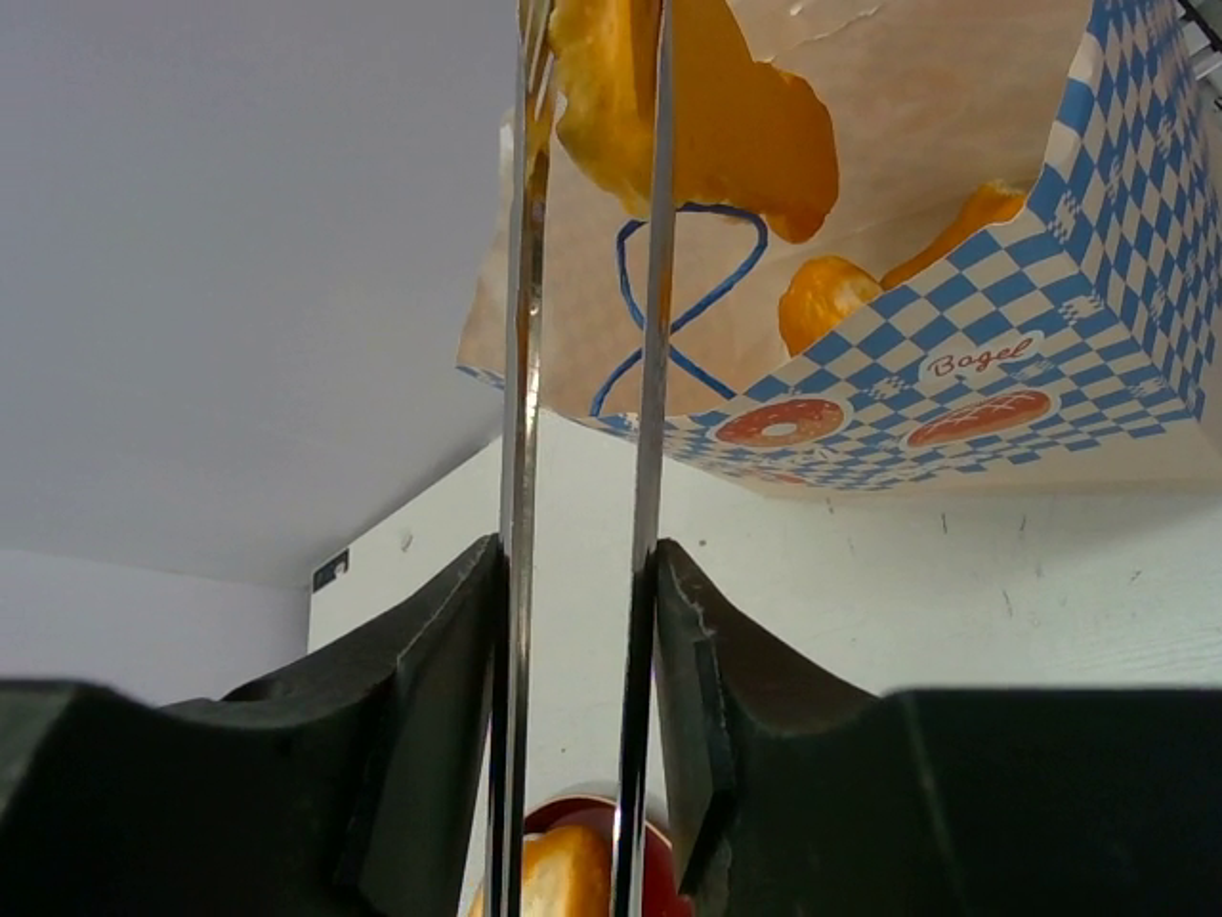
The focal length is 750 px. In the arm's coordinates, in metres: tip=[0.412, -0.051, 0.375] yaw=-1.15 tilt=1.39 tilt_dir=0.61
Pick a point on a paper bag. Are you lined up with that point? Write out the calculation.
Paper bag: pixel (1041, 358)
Going straight down, the gripper lands at: (1102, 707)
Gap right in the image ≈ 0.055 m (measured in the arm's xy plane; from this camera angle, the point appears left of the landing spot)
Gap up in the image ≈ 0.093 m
Image right, in the arm's axes = (cos(yaw), sin(yaw)) = (cos(-1.15), sin(-1.15)) = (0.408, -0.913)
Image up, in the arm's axes = (-sin(yaw), cos(yaw)) = (0.913, 0.408)
Move = gap right × image right + gap up × image up = 0.055 × (0.408, -0.913) + 0.093 × (0.913, 0.408) = (0.107, -0.012) m
New position = tip + move = (0.412, -0.051) + (0.107, -0.012) = (0.519, -0.063) m
Distance to move = √(0.107² + (-0.012)²) = 0.108 m
Lined up (within 0.02 m)? 0.108 ≥ 0.02, so no
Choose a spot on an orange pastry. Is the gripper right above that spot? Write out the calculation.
Orange pastry: pixel (829, 287)
Going straight down, the gripper lands at: (1102, 707)
Gap right in the image ≈ -0.044 m
Gap up in the image ≈ 0.207 m
Image right, in the arm's axes = (cos(yaw), sin(yaw)) = (cos(-1.15), sin(-1.15)) = (0.408, -0.913)
Image up, in the arm's axes = (-sin(yaw), cos(yaw)) = (0.913, 0.408)
Move = gap right × image right + gap up × image up = -0.044 × (0.408, -0.913) + 0.207 × (0.913, 0.408) = (0.171, 0.125) m
New position = tip + move = (0.412, -0.051) + (0.171, 0.125) = (0.583, 0.074) m
Distance to move = √(0.171² + 0.125²) = 0.212 m
Lined up (within 0.02 m)? 0.212 ≥ 0.02, so no
